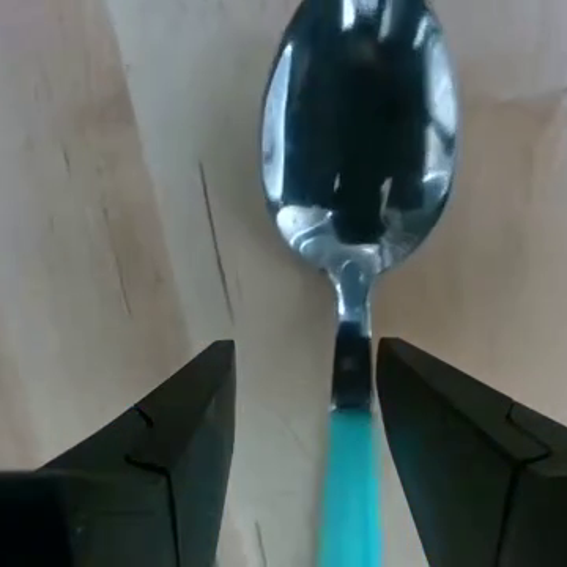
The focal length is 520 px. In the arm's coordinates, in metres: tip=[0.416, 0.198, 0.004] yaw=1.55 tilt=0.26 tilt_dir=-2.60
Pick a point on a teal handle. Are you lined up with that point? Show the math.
Teal handle: at (350, 522)
Spot straight below the gripper: (319, 356)
Offset right in the picture ≈ 0.008 m
Offset up in the picture ≈ -0.033 m
Picture right, in the arm's axes = (cos(yaw), sin(yaw)) = (cos(1.55), sin(1.55)) = (0.021, 1.000)
Picture up, in the arm's axes = (-sin(yaw), cos(yaw)) = (-1.000, 0.021)
Move = offset right · picture right + offset up · picture up = 0.008 · (0.021, 1.000) + (-0.033) · (-1.000, 0.021) = (0.033, 0.007) m
Target = tip + move = (0.416, 0.198) + (0.033, 0.007) = (0.449, 0.205) m
Distance to move = √(0.033² + 0.007²) = 0.034 m
Lined up (within 0.02 m)? 0.034 ≥ 0.02, so no
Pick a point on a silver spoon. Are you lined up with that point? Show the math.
Silver spoon: at (359, 96)
Spot straight below the gripper: (319, 356)
Offset right in the picture ≈ 0.007 m
Offset up in the picture ≈ 0.053 m
Picture right, in the arm's axes = (cos(yaw), sin(yaw)) = (cos(1.55), sin(1.55)) = (0.021, 1.000)
Picture up, in the arm's axes = (-sin(yaw), cos(yaw)) = (-1.000, 0.021)
Move = offset right · picture right + offset up · picture up = 0.007 · (0.021, 1.000) + 0.053 · (-1.000, 0.021) = (-0.053, 0.008) m
Target = tip + move = (0.416, 0.198) + (-0.053, 0.008) = (0.363, 0.206) m
Distance to move = √((-0.053)² + 0.008²) = 0.054 m
Lined up (within 0.02 m)? 0.054 ≥ 0.02, so no
